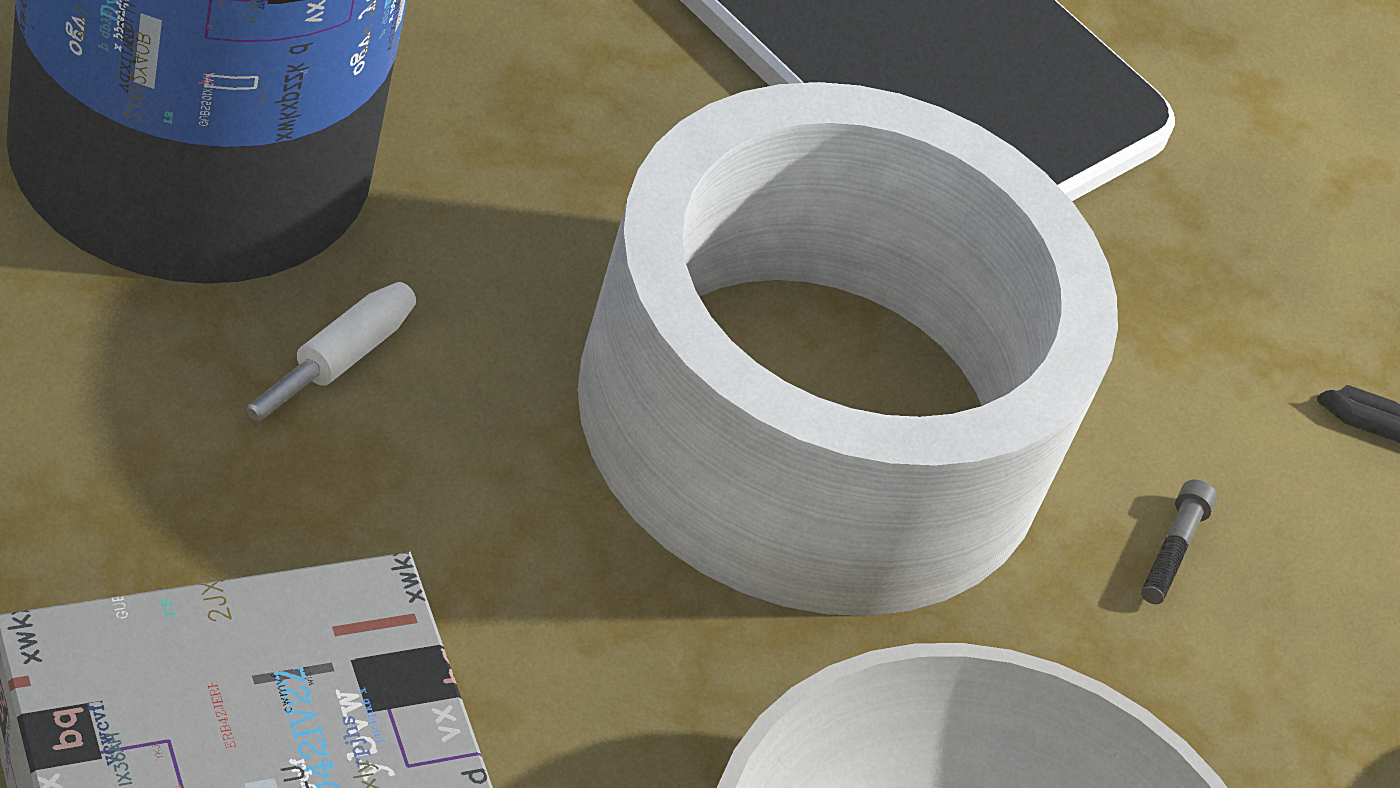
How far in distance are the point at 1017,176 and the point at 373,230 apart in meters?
0.134

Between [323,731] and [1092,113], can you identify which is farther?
[1092,113]

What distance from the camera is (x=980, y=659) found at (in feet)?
1.847

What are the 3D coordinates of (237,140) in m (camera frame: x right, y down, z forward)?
(-0.089, -0.049, 0.584)

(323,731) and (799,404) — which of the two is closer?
(323,731)

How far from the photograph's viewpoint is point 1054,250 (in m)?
0.604

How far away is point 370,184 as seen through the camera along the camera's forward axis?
0.641 meters

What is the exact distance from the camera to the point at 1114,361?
65.6cm

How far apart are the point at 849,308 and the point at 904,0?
93 mm

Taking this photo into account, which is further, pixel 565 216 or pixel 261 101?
pixel 565 216

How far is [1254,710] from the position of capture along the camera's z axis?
60.2 centimetres

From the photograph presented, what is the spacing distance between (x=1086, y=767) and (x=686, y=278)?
0.119 meters

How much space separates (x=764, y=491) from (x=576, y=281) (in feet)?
0.284

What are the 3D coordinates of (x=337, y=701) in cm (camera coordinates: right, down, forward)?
(-6.3, 5.3, 52.5)

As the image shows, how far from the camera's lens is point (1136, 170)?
69.6 cm

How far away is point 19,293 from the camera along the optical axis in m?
0.602

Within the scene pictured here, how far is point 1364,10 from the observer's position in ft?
2.465
